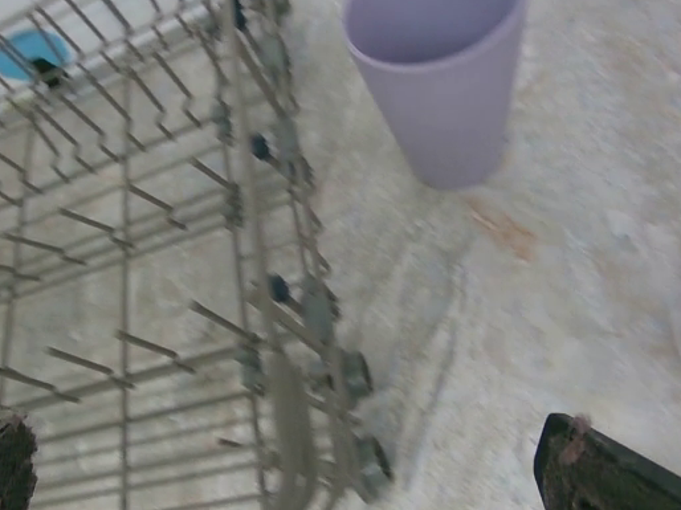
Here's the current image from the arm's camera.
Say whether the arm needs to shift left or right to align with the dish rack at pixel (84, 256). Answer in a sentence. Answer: From the hand's current position, the dish rack is to the left.
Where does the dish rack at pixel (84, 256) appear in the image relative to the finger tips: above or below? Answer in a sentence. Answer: The dish rack at pixel (84, 256) appears above the finger tips in the image.
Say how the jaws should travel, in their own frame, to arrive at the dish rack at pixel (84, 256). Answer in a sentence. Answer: Measured from the fingertips in gripper coordinates, the dish rack at pixel (84, 256) lies 167 mm to the left, 123 mm down and 325 mm forward.
